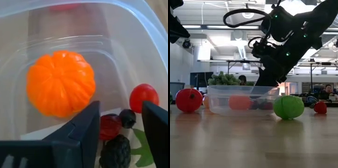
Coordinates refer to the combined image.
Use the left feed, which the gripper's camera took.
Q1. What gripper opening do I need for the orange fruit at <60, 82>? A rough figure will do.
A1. 0.05 m

